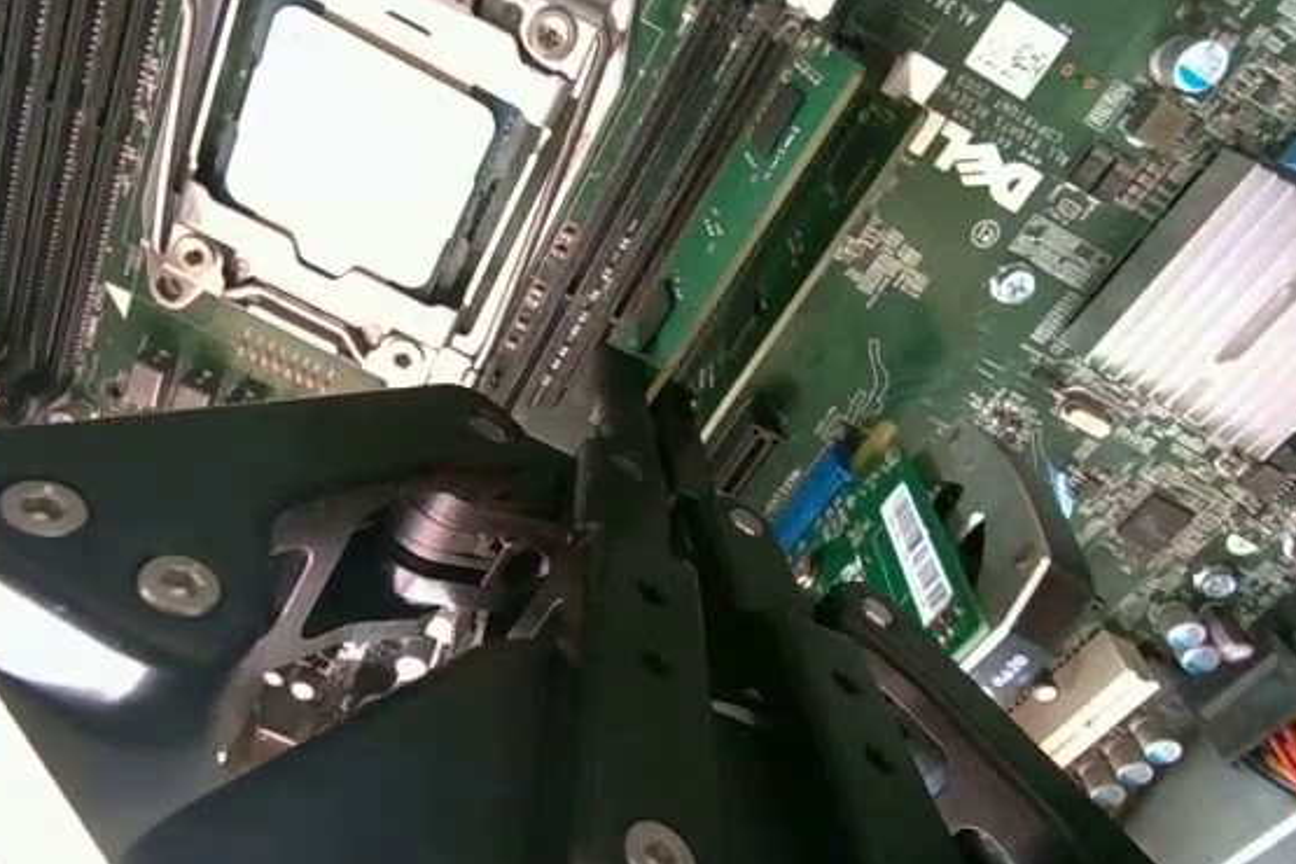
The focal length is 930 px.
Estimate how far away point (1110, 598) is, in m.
0.210
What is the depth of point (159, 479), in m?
0.083
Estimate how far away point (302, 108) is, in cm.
16.8
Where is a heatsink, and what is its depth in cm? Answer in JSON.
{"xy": [1213, 300], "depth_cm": 16.2}
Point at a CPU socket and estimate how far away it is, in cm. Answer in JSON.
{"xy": [393, 99], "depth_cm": 16.5}
